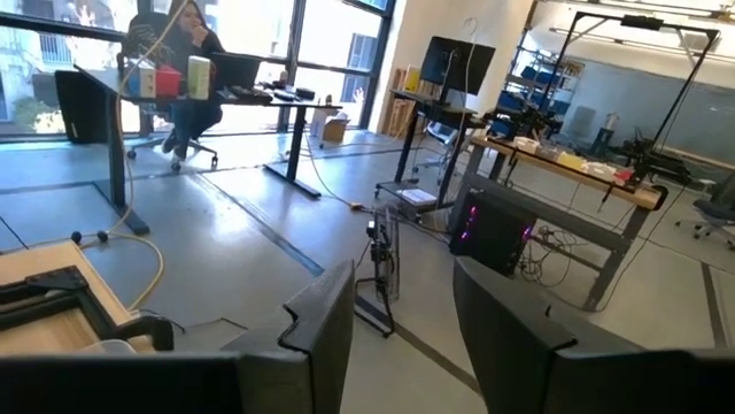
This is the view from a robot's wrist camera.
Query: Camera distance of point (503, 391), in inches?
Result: Maybe 3 in.
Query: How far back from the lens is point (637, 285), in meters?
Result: It's 3.13 m away.
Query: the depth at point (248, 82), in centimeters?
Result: I'd say 256 cm.
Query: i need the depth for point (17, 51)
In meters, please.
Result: The camera is 2.70 m from point (17, 51).
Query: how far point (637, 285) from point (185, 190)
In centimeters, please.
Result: roughly 377 cm
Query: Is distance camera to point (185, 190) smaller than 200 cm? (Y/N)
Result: N
